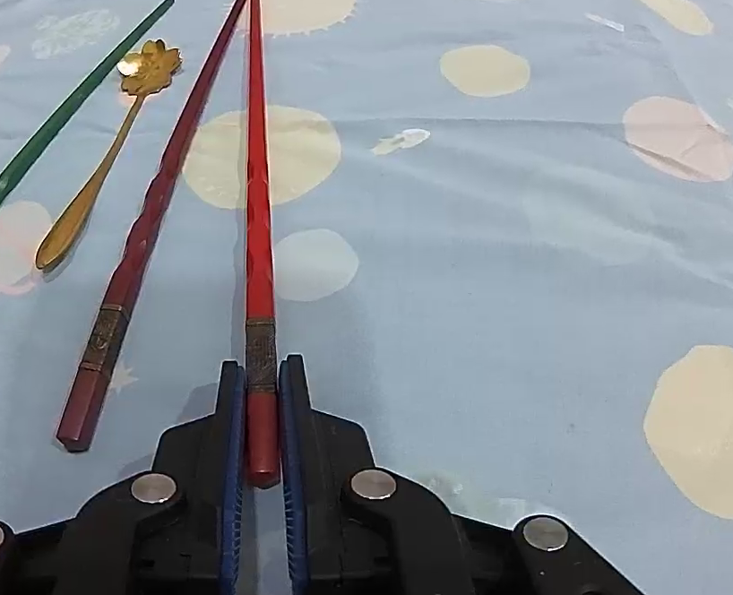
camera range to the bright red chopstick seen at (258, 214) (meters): 0.158
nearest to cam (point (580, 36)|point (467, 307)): point (467, 307)
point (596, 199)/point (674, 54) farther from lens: point (674, 54)
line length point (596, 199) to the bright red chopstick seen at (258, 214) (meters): 0.103
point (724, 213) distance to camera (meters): 0.155
